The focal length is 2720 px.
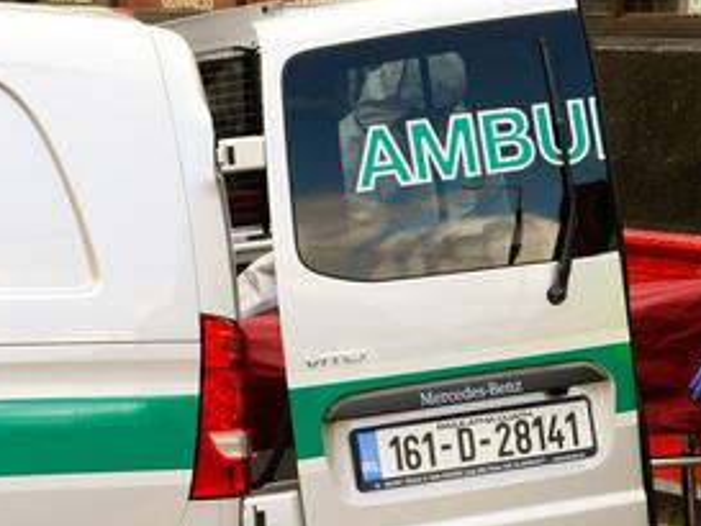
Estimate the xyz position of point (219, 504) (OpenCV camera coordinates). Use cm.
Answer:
(-27, 50, 566)

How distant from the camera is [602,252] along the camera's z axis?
6011 mm

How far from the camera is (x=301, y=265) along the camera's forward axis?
5.80 metres

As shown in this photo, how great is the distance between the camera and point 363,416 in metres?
5.83

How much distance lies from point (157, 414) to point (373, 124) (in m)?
0.80

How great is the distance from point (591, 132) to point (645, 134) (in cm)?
389

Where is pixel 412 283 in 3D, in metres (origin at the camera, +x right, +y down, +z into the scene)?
(0.13, 0.04, 5.86)

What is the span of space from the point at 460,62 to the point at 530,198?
335 millimetres

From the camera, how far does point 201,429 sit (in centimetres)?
564

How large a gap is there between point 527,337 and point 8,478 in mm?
1185

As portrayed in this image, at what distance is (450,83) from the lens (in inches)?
234

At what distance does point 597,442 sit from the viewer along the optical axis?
19.7 ft

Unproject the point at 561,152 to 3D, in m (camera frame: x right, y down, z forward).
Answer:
(0.47, -0.24, 6.01)

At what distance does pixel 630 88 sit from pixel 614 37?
24cm

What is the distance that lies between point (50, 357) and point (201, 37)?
63.0 inches

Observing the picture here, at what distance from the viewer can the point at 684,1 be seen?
32.4 feet

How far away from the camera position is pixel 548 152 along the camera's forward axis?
6006 millimetres

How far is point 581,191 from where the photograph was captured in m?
6.00
